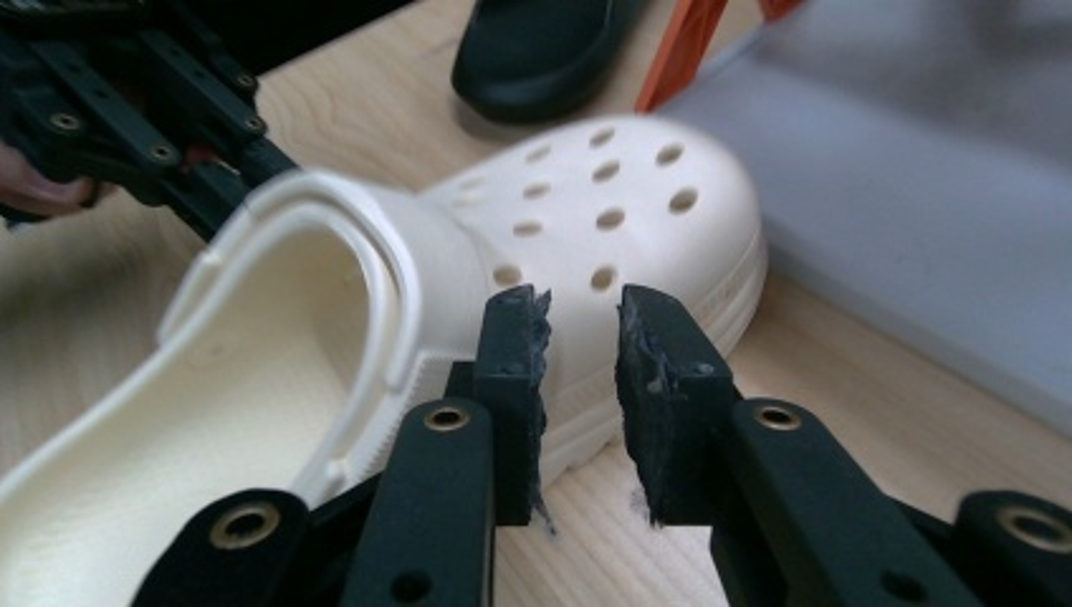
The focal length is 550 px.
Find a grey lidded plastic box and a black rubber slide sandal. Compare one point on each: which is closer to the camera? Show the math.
Grey lidded plastic box: pixel (911, 216), depth ≈ 21.0 cm
Black rubber slide sandal: pixel (544, 51), depth ≈ 28.6 cm
Depths: 21.0 < 28.6
Answer: grey lidded plastic box
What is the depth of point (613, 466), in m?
0.18
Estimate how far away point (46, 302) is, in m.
0.27
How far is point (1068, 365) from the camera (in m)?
0.17
